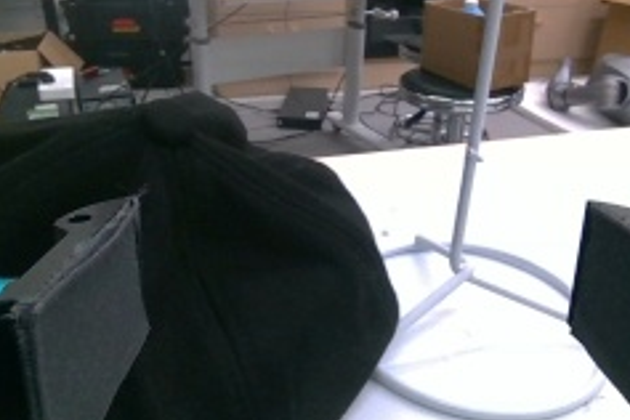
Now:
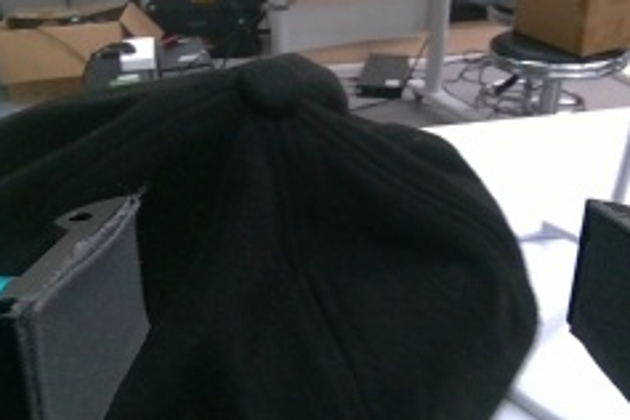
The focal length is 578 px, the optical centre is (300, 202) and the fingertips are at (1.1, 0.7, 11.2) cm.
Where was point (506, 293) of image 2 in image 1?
[364, 288]
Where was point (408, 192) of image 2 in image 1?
[284, 208]
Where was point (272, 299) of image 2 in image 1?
[168, 294]
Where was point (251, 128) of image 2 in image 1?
[151, 156]
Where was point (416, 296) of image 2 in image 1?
[288, 291]
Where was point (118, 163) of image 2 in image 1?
[38, 185]
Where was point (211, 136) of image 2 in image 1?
[118, 163]
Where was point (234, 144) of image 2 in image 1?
[137, 169]
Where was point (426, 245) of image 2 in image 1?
[298, 250]
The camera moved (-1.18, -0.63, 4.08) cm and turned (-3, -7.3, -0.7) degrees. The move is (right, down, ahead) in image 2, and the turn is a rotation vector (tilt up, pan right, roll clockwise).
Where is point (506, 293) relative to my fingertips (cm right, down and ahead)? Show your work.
Match in image 1: (364, 288)
Lens distortion: small
With the camera's turn undone = (364, 288) rotated by (3, 7.3, 0.7) degrees = (438, 260)
Shift in x = 438 - 506 = -68 px
Pixels from centre = 438 - 300 = 138 px
Depth = (focal length * move right - pixels from centre * move ahead) / shift = (578 * (-1.18) - 138 * 4.08) / (-68) = (-682.04 - 563.04) / (-68) = -1245.08 / (-68) = 18.3 cm
Right of the camera = (x - centre x) * depth / focal length = (506 - 300) * 18.3 / 578 = 6.5 cm
Down from the camera = (y - centre y) * depth / focal length = (293 - 202) * 18.3 / 578 = 2.9 cm
Offset = (right, down, depth) - fingertips = (6.5, 2.9, 18.3) - (1.1, 0.7, 11.2) = (5.4, 2.2, 7.1) cm
If I closed now, would that point be between the fingertips? no
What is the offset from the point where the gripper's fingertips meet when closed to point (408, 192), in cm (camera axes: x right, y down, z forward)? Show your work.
Match in image 1: (284, 208)
Lens distortion: small
With the camera's turn undone = (284, 208) rotated by (3, 7.3, 0.7) degrees = (358, 178)
Shift in x = 358 - 408 = -50 px
Pixels from centre = 358 - 300 = 58 px
Depth = (focal length * move right - pixels from centre * move ahead) / shift = (578 * (-1.18) - 58 * 4.08) / (-50) = (-682.04 - 236.64) / (-50) = -918.68 / (-50) = 18.4 cm
Right of the camera = (x - centre x) * depth / focal length = (408 - 300) * 18.4 / 578 = 3.4 cm
Down from the camera = (y - centre y) * depth / focal length = (192 - 202) * 18.4 / 578 = -0.3 cm
Offset = (right, down, depth) - fingertips = (3.4, -0.3, 18.4) - (1.1, 0.7, 11.2) = (2.3, -1.0, 7.2) cm
If I closed now, would that point be between the fingertips? no
